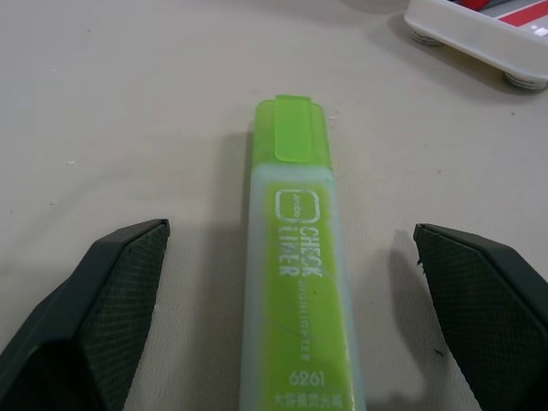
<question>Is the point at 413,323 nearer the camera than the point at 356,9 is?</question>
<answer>Yes.</answer>
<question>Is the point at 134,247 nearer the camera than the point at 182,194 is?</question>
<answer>Yes.</answer>
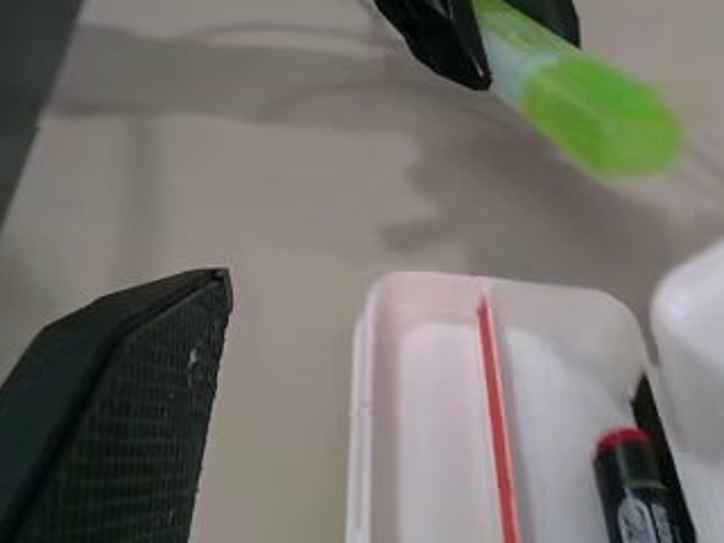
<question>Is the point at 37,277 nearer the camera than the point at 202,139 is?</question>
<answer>Yes.</answer>
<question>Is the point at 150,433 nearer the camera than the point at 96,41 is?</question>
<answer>Yes.</answer>
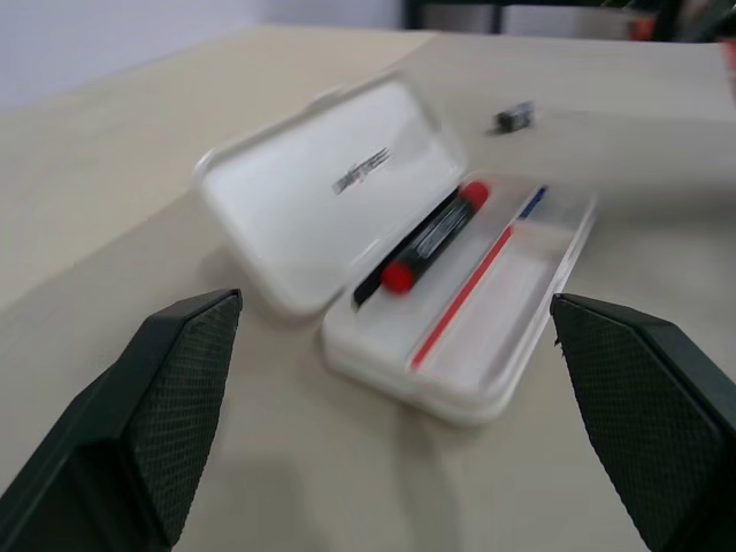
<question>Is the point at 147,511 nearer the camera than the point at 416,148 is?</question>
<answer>Yes.</answer>
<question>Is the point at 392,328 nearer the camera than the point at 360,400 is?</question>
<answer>No.</answer>
